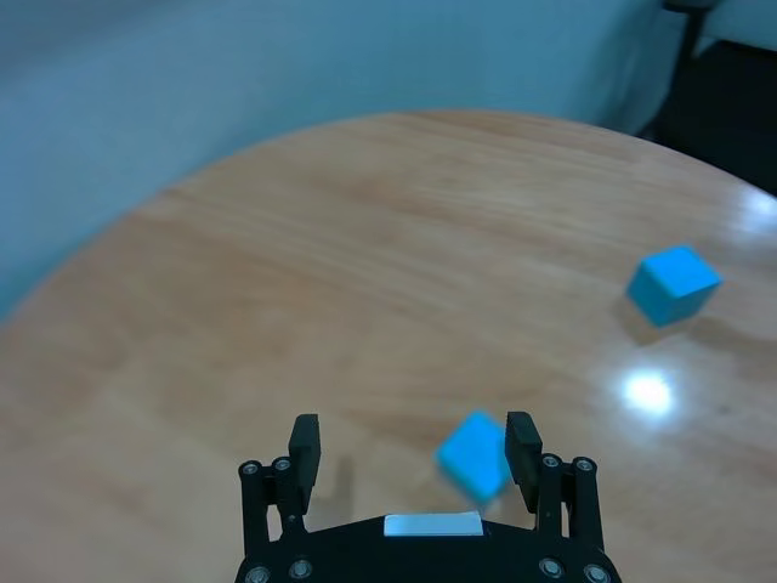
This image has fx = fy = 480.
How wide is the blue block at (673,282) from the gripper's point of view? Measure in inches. 1.7 in
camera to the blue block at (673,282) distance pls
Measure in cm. 25.7 cm
